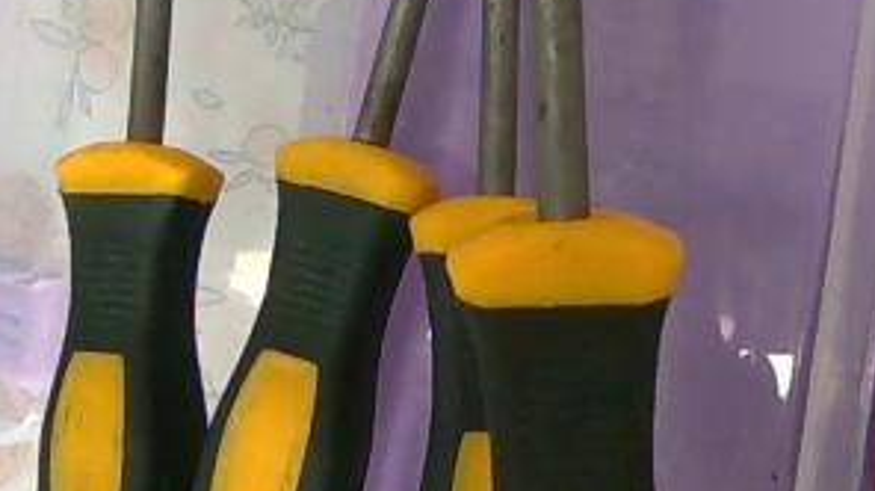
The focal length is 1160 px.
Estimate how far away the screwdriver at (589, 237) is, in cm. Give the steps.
Physical size ≈ 1.5 cm
Edge pixels: (471, 239), (675, 237)
Apparent size = √((675 - 471)² + (239 - 237)²) = 204 px
Depth = focal length × physical size / apparent size = 1160 × 1.5 / 204 = 8.5 cm
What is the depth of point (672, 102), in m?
0.193
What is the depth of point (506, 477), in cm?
8.3
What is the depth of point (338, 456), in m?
0.116
